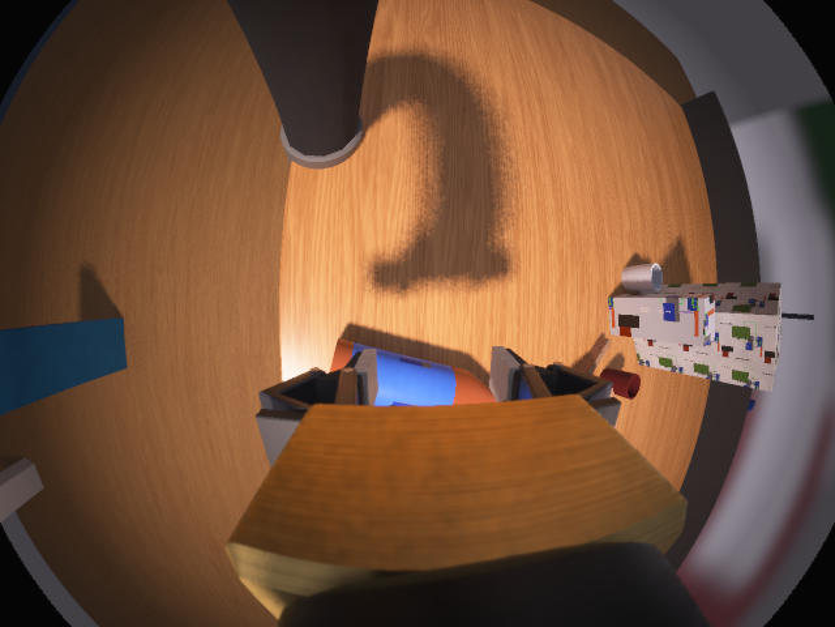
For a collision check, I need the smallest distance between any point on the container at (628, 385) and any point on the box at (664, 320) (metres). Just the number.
0.051
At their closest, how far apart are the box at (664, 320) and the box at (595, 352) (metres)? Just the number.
0.025
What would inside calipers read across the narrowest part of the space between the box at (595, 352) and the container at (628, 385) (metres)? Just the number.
0.038
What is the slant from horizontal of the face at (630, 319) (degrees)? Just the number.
90
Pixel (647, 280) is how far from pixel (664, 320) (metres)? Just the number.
0.081
